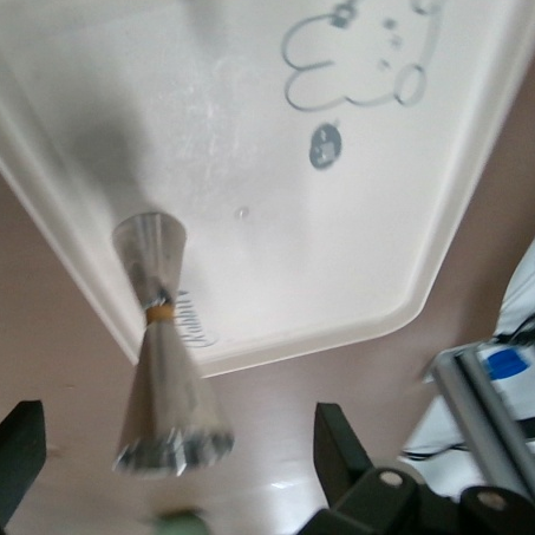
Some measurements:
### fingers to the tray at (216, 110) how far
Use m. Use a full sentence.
The separation between the fingertips and the tray at (216, 110) measures 0.129 m.

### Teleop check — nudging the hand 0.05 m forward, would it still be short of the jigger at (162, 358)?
No

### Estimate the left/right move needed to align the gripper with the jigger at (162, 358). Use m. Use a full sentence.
To line the gripper up with the jigger at (162, 358), it needs to move 0.009 m to the left.

